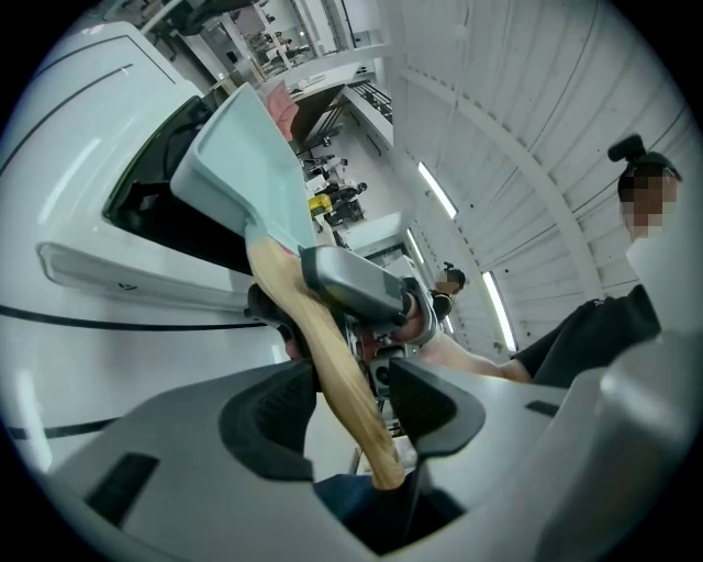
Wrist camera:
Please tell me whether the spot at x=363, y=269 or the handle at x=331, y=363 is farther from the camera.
the spot at x=363, y=269

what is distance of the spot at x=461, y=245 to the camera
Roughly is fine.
2.9 meters

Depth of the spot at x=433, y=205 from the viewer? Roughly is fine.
3.4 meters

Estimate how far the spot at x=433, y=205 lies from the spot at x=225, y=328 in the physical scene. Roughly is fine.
4.2 meters

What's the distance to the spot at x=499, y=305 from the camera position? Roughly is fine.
1.9 meters

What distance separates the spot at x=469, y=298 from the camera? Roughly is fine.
3.4 meters

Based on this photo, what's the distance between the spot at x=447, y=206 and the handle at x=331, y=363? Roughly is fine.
3.0 meters

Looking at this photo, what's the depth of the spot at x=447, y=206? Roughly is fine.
2.3 meters

